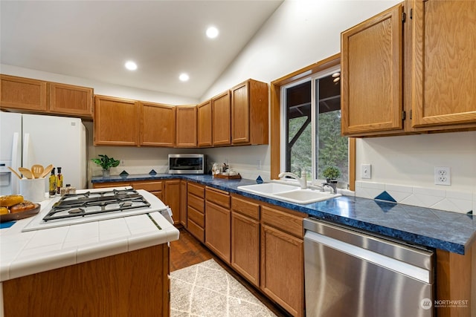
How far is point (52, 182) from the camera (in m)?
1.61
